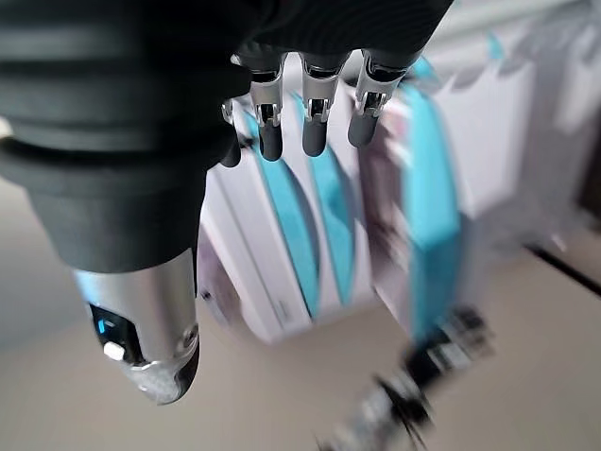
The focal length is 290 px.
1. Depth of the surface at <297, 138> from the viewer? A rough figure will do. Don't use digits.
Forty-five centimetres.
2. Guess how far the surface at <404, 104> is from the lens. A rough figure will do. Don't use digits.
Forty-four centimetres.
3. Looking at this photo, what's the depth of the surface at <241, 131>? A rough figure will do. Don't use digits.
Forty-two centimetres.
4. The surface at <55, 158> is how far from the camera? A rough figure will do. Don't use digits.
Four centimetres.
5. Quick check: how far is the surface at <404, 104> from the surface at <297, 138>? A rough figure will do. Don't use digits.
Seventeen centimetres.
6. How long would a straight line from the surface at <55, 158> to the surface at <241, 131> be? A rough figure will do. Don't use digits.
Forty-one centimetres.
